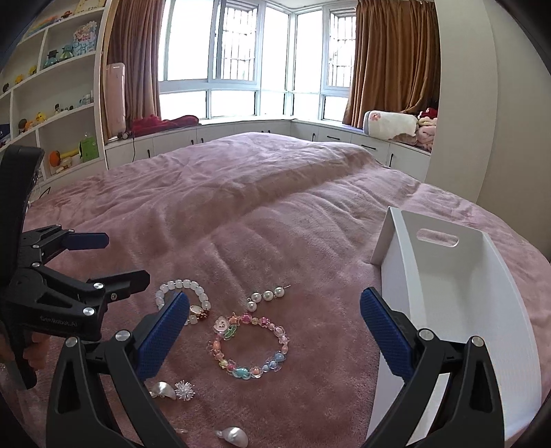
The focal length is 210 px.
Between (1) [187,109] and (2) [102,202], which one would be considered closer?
(2) [102,202]

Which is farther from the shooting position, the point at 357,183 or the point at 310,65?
the point at 310,65

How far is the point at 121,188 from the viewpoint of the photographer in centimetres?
52.8

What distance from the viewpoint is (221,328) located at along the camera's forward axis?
197 mm

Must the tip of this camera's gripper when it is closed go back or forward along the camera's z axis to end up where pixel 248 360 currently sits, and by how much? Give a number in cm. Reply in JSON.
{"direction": "forward", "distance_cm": 4.5}

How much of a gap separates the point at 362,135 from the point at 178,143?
145.1cm

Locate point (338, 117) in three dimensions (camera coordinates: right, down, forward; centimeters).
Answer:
(75.4, -134.6, 222.0)

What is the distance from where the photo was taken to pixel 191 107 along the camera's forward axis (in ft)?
5.941

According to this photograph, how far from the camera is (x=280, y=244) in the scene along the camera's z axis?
298 mm

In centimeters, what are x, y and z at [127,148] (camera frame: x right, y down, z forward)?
(-98.0, -53.6, 107.3)

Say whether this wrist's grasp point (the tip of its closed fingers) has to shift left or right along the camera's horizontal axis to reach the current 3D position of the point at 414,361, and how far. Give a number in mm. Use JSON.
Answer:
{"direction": "right", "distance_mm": 53}

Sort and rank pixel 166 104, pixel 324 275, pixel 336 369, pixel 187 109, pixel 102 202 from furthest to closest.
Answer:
1. pixel 187 109
2. pixel 166 104
3. pixel 102 202
4. pixel 324 275
5. pixel 336 369

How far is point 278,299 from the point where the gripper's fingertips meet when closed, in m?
0.112

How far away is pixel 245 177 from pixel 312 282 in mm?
279

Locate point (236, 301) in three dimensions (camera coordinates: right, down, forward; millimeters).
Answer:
(-44, 81, 225)

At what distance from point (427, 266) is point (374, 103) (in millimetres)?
2062

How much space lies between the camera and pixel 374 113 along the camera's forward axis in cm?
137.8

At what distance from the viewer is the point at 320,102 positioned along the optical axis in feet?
7.390

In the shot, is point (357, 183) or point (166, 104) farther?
point (166, 104)

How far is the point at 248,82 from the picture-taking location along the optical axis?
6.790 feet

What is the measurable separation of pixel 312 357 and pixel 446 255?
25.0 cm

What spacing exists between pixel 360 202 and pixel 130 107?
1791mm

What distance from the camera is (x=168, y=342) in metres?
0.082

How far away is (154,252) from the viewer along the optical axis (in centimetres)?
26.7

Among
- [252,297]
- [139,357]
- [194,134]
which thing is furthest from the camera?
[194,134]

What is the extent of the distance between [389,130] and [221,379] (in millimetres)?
1725

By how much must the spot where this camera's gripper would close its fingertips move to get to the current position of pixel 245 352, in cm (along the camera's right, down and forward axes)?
(-3.1, 8.5, 5.4)
